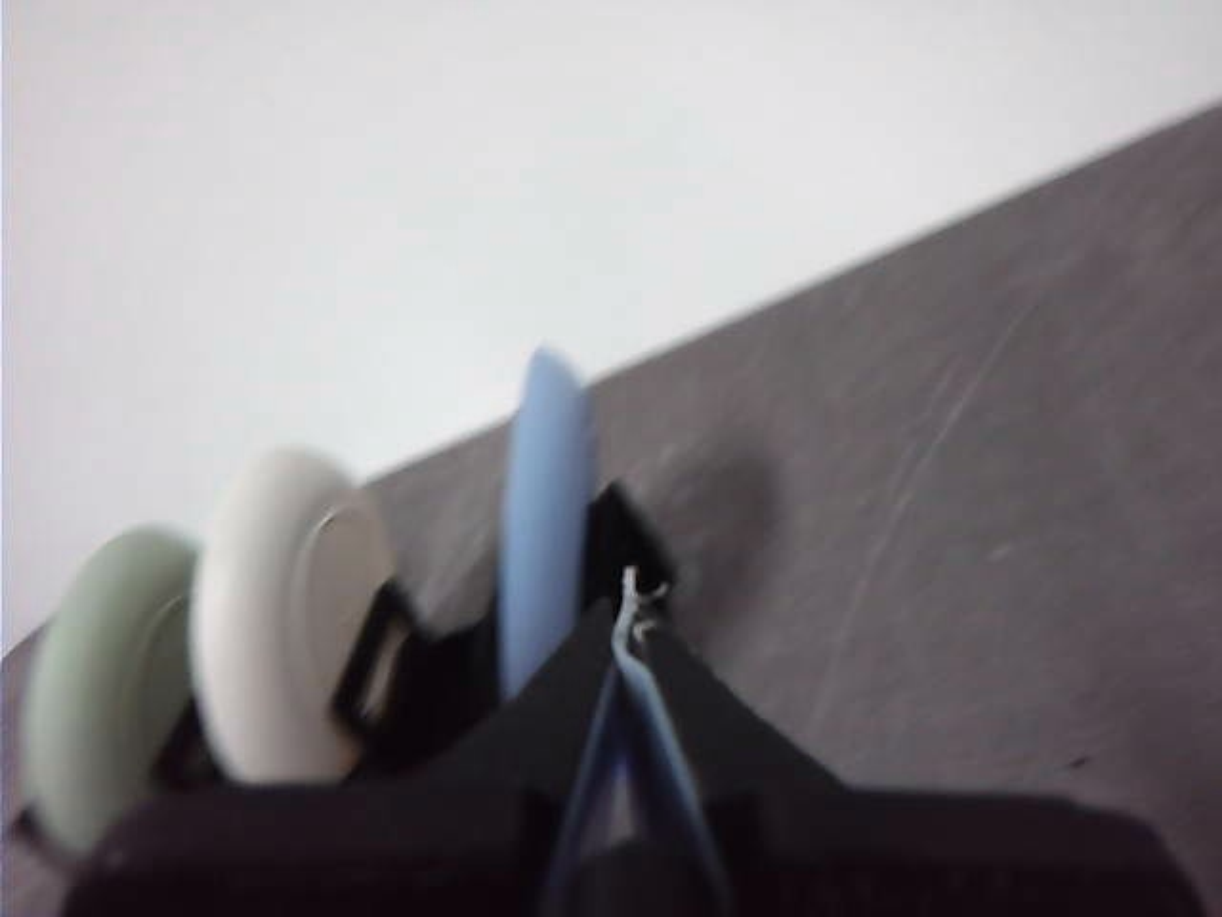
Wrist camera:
<question>From this vantage point, how far off is the green plate?</question>
<answer>17.9 in.</answer>
<question>How long is the green plate, as best you can tell?</question>
<answer>7.0 in.</answer>
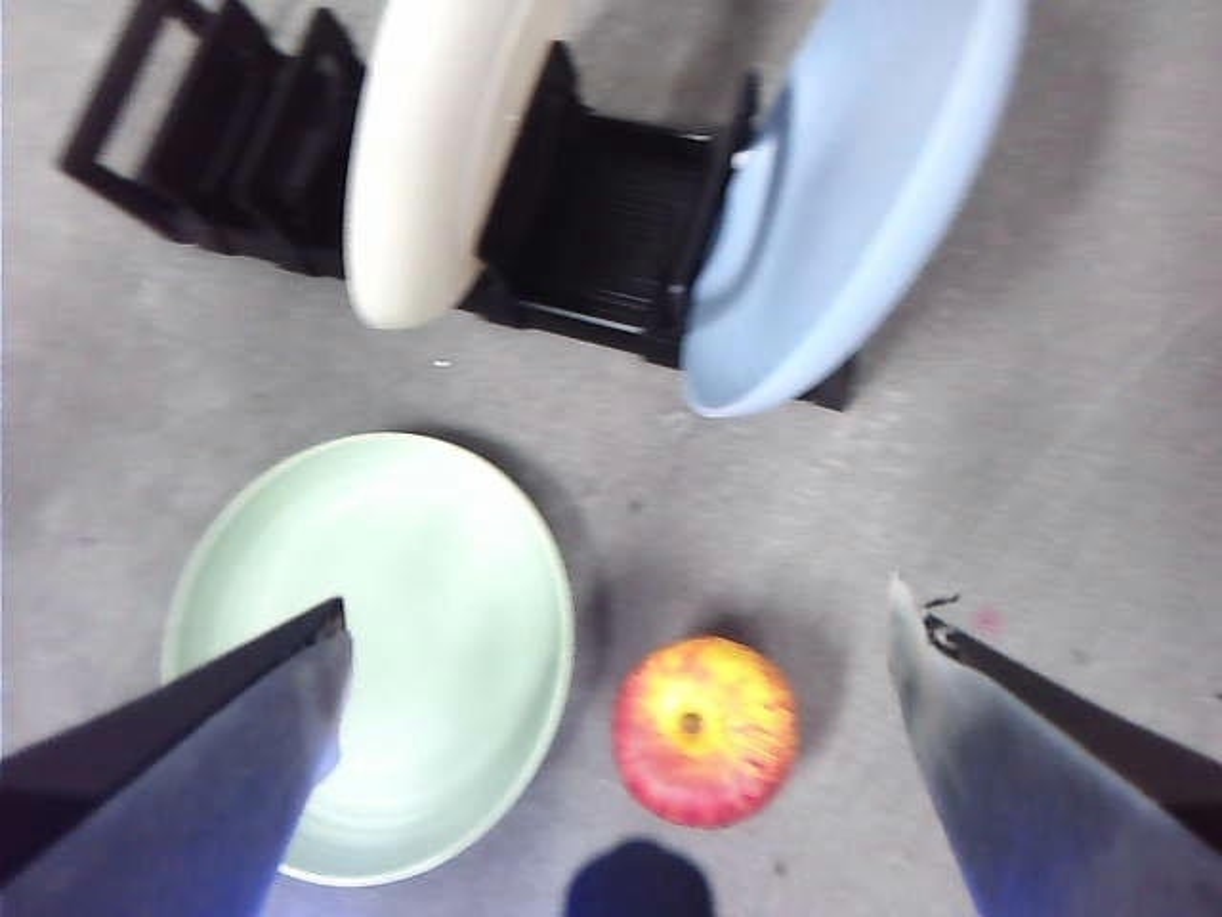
<question>From this vantage point, how far off is the apple?</question>
<answer>12.3 in.</answer>
